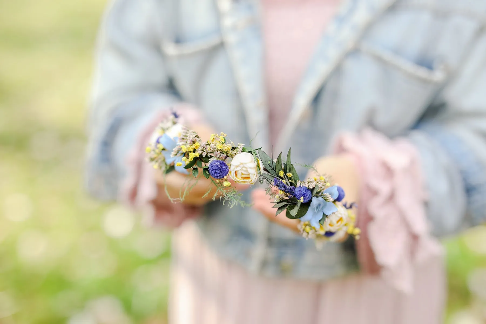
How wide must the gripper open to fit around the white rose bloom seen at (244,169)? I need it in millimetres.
22
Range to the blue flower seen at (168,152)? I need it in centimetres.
48.0
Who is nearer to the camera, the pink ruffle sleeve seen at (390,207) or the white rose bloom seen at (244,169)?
white rose bloom
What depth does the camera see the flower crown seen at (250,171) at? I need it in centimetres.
41.6
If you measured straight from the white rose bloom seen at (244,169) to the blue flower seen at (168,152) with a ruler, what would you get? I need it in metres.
0.087
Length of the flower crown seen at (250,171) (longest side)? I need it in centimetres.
15.8
